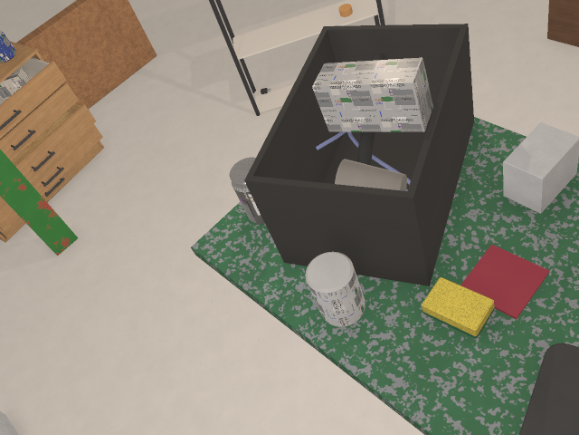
Input: Depth reading at the sponge seen at [458, 307]?
Output: 918 mm.
Input: How far is the box seen at [540, 167] from the can seen at [336, 288]?
Output: 378 mm.
Input: Which is more close to camera, the box seen at [540, 167] or pixel [95, 197]?
Output: The box seen at [540, 167].
Input: Which one is more distant from the lens: pixel [401, 139] or pixel [440, 360]?
Output: Pixel [401, 139].
Input: Can you tell me which is farther away, pixel [58, 137] or the can seen at [336, 288]?
Output: Pixel [58, 137].
Input: Tell me the distance from the camera to pixel [509, 111].
Output: 2289 mm.
Input: Please tell me the depth of pixel [353, 48] as seen from the camera.
Output: 1135 mm.
Input: What distance is there between the sponge seen at [458, 307] and pixel [207, 329]?
Output: 1263 mm.
